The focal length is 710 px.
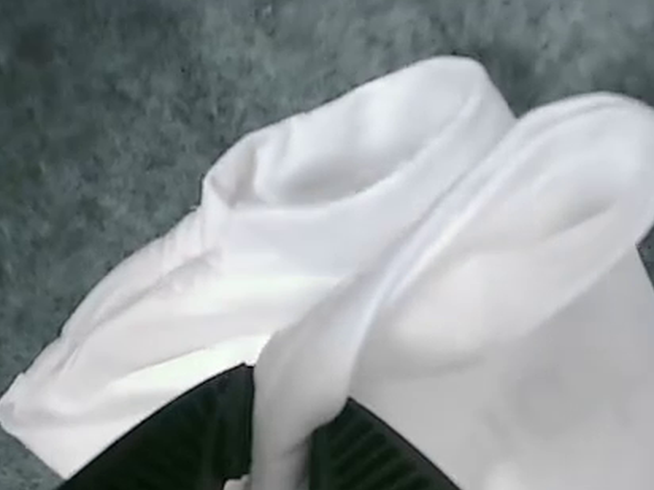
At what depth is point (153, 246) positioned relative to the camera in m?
0.160

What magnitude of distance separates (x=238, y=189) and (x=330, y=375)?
0.136ft

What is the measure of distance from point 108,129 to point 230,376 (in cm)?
6.0

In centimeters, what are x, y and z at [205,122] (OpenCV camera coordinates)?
(-2.5, -2.5, 15.0)

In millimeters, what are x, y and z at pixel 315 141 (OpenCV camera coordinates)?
(-2, -21, 144)

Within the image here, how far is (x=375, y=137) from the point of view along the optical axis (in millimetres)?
140

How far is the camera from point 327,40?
0.465 feet

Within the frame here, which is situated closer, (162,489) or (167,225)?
(162,489)

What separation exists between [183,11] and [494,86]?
6.3 cm

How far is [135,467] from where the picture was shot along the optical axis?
0.100 m

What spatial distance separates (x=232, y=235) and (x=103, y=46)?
4.6 centimetres

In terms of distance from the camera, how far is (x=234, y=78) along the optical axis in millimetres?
145

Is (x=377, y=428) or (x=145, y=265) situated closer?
(x=377, y=428)

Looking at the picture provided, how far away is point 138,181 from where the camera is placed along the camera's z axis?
15.5 centimetres

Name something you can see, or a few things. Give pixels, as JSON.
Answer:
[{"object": "white shirt", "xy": [464, 241]}]

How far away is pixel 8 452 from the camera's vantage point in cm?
19.1

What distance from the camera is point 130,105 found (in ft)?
0.487

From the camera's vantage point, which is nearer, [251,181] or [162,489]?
[162,489]
